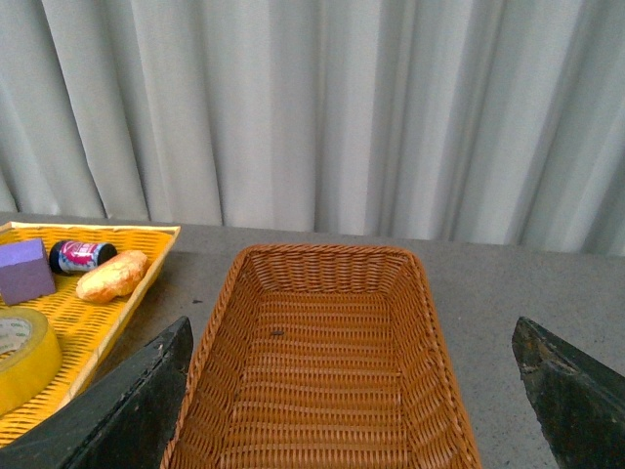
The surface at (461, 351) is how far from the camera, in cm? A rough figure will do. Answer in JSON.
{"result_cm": 46}
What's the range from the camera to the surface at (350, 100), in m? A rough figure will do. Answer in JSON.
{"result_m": 0.59}
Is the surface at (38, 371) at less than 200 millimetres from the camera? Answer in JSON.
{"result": false}
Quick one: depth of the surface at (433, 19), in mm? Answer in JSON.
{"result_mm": 543}
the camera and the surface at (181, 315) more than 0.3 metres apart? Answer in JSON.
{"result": true}
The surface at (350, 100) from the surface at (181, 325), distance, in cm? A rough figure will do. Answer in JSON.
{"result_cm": 56}
